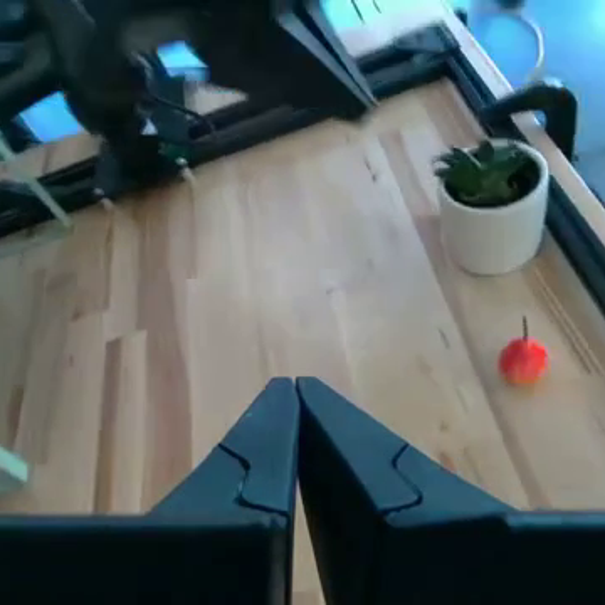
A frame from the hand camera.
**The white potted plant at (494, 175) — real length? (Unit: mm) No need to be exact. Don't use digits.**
One hundred millimetres

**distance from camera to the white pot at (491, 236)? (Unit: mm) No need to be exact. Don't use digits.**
Three hundred ninety-seven millimetres

